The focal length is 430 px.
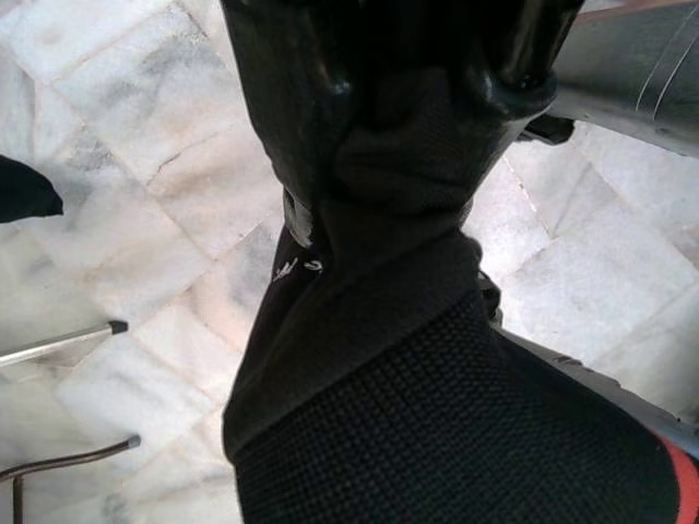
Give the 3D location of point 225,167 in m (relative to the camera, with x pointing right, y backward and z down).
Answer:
(-0.231, -0.811, -0.189)

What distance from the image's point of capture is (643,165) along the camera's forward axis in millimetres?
800

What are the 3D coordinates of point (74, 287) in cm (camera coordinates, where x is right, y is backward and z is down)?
(-56.0, -88.5, 3.8)

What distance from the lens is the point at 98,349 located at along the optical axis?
923 millimetres

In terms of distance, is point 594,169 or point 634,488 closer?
point 634,488

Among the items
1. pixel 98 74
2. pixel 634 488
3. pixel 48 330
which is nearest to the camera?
pixel 634 488

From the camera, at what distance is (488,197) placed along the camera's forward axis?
2.656 feet

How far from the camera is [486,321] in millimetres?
68

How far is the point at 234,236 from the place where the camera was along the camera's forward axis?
33.81 inches

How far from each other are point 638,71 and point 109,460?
1.202m

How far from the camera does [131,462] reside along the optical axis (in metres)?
1.022

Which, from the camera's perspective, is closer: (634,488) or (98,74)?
(634,488)

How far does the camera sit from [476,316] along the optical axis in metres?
0.066

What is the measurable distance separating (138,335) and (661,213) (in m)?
1.070

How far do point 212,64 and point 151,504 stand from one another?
101.5cm

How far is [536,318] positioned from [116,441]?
97.7cm

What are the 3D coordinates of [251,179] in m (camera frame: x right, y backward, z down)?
(-0.184, -0.819, -0.168)

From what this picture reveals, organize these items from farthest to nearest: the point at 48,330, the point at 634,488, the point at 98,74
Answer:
the point at 48,330
the point at 98,74
the point at 634,488

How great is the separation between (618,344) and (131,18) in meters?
1.129

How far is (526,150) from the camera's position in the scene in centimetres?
78.8

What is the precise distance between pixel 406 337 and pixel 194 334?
0.922 metres

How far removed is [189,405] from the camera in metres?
0.968
